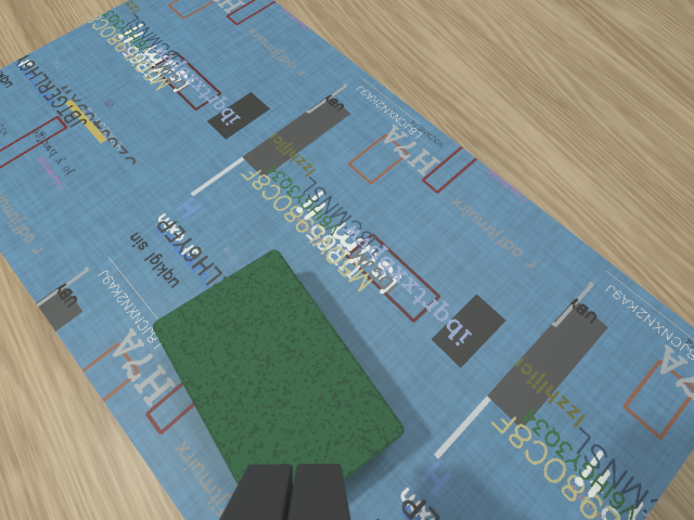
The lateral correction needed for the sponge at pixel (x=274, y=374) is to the left.
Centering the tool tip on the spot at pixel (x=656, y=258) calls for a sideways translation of 16.6cm to the right.
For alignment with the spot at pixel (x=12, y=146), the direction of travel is left.
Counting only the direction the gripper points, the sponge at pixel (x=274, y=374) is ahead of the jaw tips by 7.4cm.
